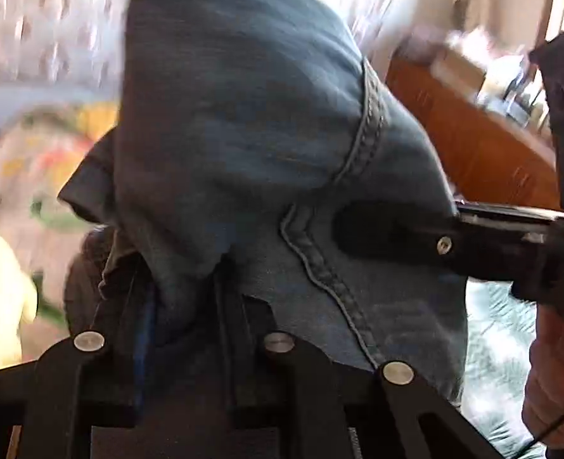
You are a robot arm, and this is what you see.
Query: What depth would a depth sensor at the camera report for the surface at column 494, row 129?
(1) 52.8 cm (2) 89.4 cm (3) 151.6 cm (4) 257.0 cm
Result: (3)
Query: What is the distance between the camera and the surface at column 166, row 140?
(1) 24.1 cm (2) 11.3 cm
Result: (2)
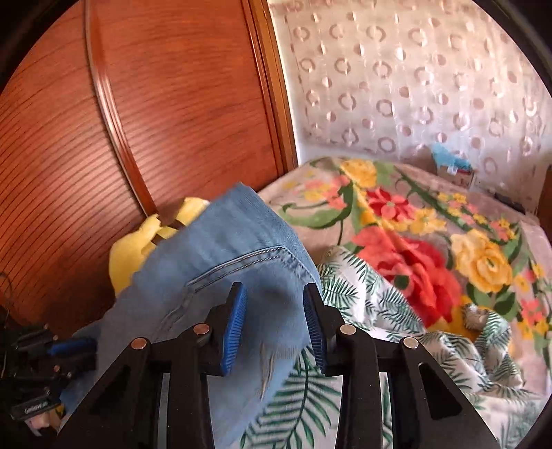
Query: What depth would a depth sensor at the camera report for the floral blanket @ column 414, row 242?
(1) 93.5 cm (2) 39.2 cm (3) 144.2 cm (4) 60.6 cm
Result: (4)
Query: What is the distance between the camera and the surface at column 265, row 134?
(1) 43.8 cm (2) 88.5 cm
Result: (2)
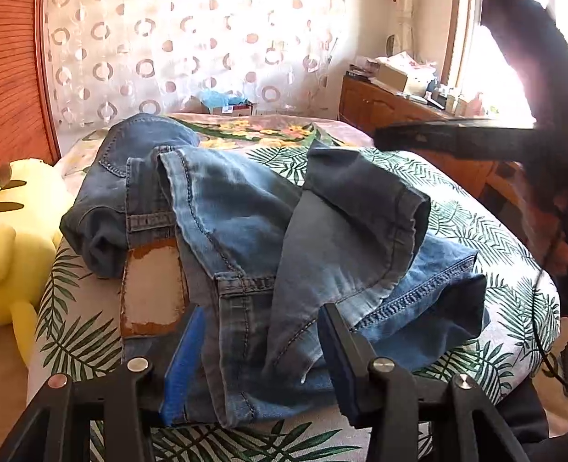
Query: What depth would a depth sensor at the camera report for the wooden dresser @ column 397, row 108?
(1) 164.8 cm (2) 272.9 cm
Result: (1)
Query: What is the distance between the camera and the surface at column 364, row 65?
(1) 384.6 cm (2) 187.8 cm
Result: (2)
